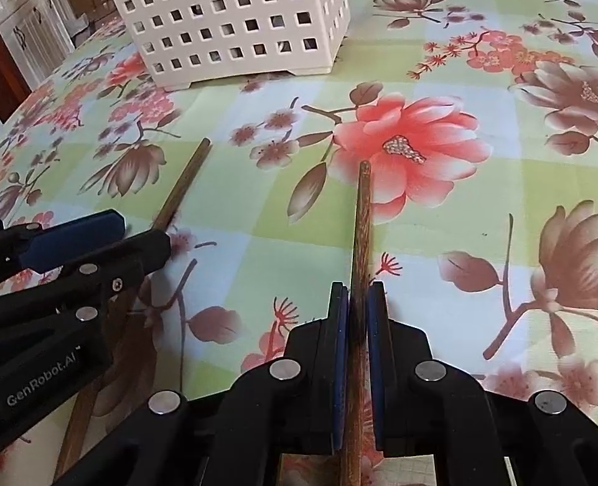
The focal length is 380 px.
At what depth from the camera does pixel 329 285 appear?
145mm

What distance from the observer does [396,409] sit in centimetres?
7.4

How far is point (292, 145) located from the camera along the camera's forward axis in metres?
0.196

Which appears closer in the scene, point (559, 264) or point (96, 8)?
point (559, 264)

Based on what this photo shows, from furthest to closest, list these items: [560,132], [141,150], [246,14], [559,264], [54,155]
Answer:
[54,155]
[141,150]
[246,14]
[560,132]
[559,264]

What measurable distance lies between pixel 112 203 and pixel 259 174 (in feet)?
0.309

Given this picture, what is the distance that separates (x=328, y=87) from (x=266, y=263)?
123 mm

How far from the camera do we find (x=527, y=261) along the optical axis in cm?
12.6

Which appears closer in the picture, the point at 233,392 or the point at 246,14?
the point at 233,392

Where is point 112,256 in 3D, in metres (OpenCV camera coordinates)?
(-0.074, 0.007, 0.140)

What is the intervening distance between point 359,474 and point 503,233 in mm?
104

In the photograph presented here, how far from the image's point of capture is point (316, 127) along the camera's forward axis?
19.9 centimetres

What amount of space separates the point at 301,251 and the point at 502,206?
0.281ft

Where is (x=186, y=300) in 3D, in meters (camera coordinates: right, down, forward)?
(-0.048, 0.025, 0.158)

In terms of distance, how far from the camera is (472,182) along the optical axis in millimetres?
153

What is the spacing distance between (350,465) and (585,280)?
10.6cm

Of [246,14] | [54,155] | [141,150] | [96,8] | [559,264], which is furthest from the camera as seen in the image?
[96,8]

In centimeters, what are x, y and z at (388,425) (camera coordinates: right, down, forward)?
(1.7, 3.8, 7.1)

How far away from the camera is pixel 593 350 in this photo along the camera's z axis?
10.0 cm

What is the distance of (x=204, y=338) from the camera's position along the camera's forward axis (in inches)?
5.74

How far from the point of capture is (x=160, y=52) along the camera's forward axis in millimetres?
238

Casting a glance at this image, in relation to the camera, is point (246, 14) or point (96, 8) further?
point (96, 8)

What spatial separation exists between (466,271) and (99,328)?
0.124m
